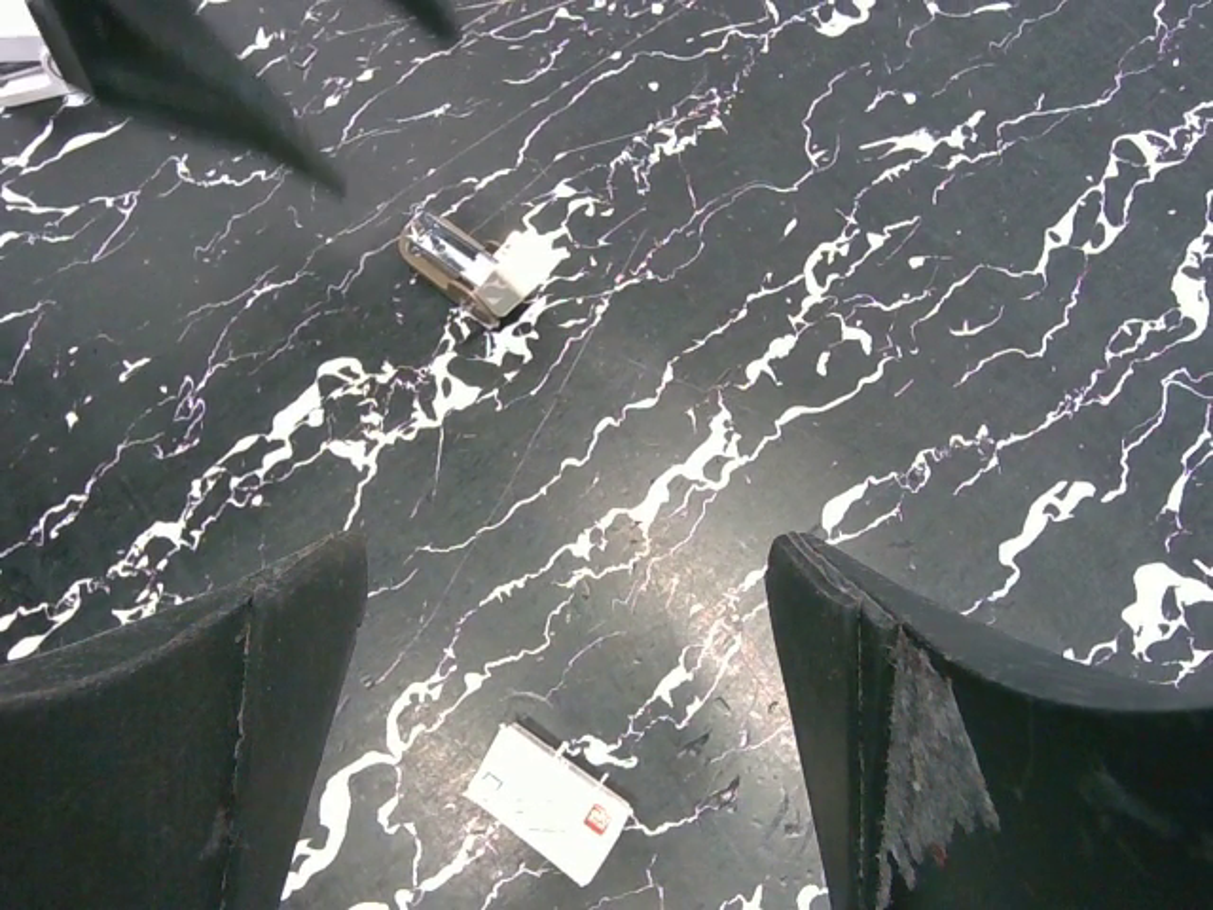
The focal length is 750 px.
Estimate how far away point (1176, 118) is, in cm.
35.6
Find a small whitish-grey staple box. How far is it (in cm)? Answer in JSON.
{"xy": [524, 785], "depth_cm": 26.8}
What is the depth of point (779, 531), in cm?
31.0
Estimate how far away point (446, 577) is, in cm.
30.9
